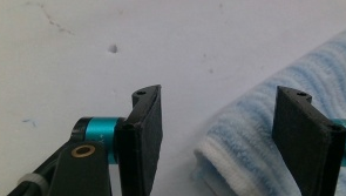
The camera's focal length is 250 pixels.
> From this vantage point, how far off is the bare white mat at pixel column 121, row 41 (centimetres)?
15.6 cm
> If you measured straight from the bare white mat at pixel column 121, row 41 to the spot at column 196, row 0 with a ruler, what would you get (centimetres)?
6.6 cm
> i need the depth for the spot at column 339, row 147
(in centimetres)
6.4 cm
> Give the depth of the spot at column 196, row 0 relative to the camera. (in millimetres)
183 mm
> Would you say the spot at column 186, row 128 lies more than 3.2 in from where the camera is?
yep
